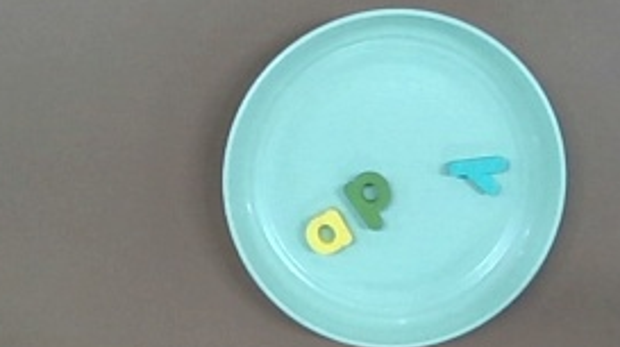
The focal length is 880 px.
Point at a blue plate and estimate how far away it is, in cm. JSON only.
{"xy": [398, 157], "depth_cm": 52.4}
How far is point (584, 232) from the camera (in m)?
0.542
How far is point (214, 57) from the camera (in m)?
0.514
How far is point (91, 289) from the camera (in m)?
0.541
